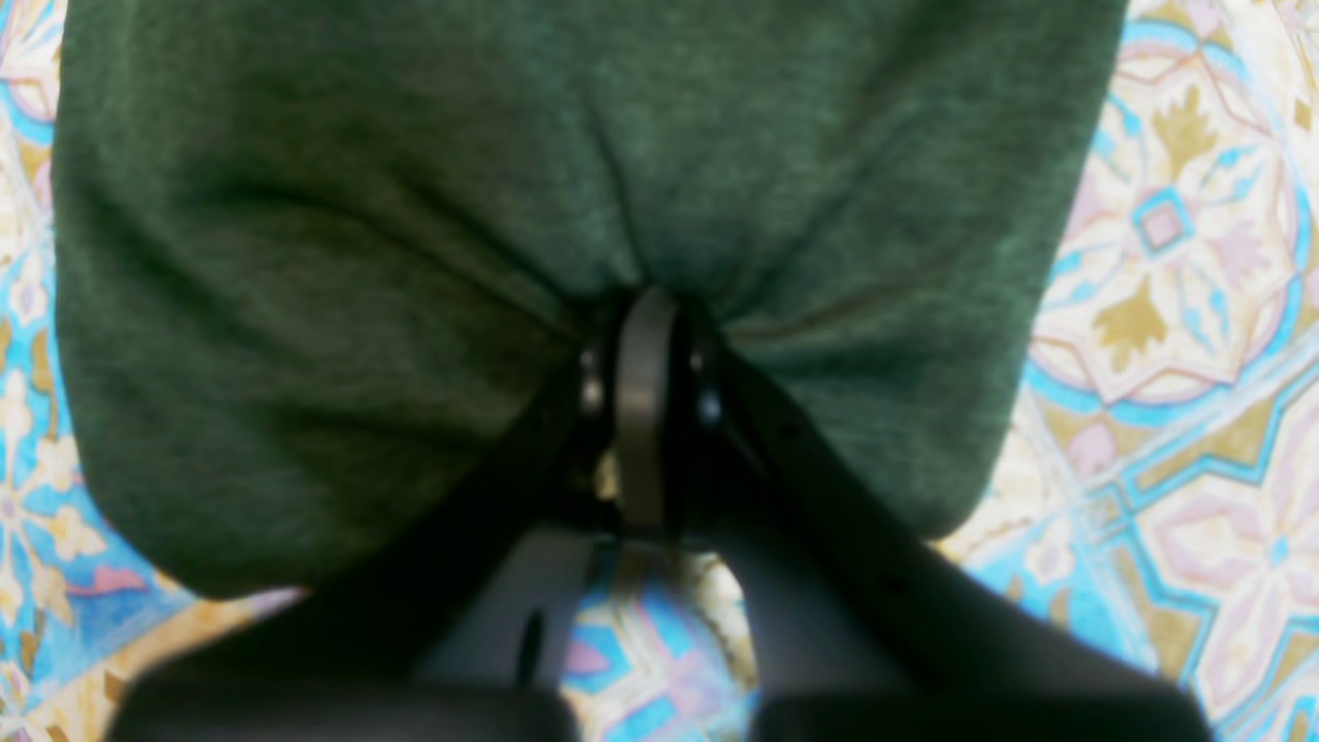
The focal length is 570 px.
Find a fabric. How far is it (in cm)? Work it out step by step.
Location: (373, 181)
Endpoints: (59, 297), (1039, 297)
Size in the image = 1039 - 59 = 980 px
Physical size ~ 21.2 cm
Depth = focal length * physical size / size in the image = 570 * 21.2 / 980 = 12.3 cm
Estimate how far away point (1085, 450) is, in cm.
13.7
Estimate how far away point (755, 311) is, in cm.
11.7
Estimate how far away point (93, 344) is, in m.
0.12
